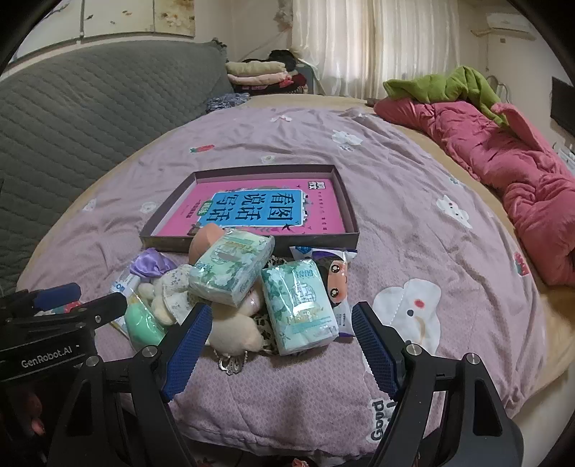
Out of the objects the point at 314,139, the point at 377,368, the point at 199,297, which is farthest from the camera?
the point at 314,139

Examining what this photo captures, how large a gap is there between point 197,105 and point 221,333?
4.510 ft

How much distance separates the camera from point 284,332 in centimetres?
16.6

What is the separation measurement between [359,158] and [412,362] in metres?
0.51

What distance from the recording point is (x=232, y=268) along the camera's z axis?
181 mm

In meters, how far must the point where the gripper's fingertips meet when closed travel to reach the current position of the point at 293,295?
0.06

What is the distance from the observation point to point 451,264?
249mm

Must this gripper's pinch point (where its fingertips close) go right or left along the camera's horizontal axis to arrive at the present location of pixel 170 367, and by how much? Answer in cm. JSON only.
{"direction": "left", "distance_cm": 4.2}

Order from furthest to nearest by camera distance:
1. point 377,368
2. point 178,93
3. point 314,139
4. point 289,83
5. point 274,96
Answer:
point 289,83 > point 274,96 > point 178,93 > point 314,139 > point 377,368

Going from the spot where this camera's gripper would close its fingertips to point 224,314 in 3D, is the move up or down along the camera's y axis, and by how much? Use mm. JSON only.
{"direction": "down", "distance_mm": 23}

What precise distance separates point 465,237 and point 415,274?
151 millimetres

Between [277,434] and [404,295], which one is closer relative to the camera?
[277,434]

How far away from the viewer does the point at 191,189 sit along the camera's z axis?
0.42m

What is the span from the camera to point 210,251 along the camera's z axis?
19.9cm

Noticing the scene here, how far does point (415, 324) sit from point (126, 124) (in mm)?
1029

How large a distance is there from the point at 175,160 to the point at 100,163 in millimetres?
325

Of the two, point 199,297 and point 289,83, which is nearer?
point 199,297

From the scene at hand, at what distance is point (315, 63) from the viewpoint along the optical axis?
1.96m

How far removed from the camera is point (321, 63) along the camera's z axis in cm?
194.2

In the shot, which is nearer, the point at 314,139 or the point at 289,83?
the point at 314,139

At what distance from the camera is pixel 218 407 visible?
0.503 feet

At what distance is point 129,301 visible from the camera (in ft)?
0.71

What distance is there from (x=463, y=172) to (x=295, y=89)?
1.65 metres

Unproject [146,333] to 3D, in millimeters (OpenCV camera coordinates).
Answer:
(-134, 85, 174)

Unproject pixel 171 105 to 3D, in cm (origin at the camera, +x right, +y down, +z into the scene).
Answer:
(-56.7, -71.6, 85.8)

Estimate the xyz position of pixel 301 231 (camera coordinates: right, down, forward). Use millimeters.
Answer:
(24, -20, 302)

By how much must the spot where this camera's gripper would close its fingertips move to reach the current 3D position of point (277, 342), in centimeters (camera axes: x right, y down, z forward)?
(-0.6, 4.3, 4.3)
